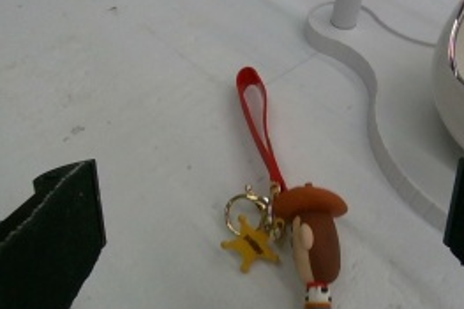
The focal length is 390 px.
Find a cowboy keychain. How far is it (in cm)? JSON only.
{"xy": [304, 207], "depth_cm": 18.5}
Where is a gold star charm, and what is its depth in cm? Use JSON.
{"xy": [249, 244], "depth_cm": 19.3}
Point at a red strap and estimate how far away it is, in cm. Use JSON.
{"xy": [249, 82], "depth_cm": 27.3}
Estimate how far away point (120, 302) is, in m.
0.184
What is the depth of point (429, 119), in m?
0.242
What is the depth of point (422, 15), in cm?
33.2
